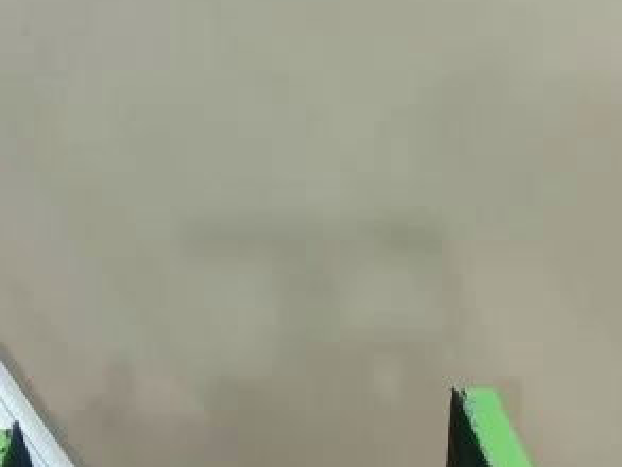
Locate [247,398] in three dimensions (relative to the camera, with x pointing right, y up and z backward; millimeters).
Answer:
(-20, -53, -242)

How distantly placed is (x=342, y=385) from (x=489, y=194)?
0.255 ft

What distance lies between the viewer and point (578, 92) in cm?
24.9

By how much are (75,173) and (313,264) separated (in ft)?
0.281

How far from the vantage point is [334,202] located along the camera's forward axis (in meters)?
0.247

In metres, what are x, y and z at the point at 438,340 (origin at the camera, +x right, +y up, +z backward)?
(0.041, -0.034, -0.243)

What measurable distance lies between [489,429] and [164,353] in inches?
5.63

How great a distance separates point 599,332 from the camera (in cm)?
24.3

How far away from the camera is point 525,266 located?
24.5cm

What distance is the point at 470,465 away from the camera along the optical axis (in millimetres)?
127

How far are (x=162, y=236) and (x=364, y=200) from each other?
0.067 meters

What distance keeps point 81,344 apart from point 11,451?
121 mm

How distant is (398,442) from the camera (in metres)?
0.241

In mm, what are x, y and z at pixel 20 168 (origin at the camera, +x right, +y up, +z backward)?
(-100, 22, -250)

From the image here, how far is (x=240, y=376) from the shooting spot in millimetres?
243

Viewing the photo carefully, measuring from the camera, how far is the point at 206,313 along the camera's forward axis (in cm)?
24.5

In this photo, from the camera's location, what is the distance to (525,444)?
0.240 m

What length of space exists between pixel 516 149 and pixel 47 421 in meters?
0.181
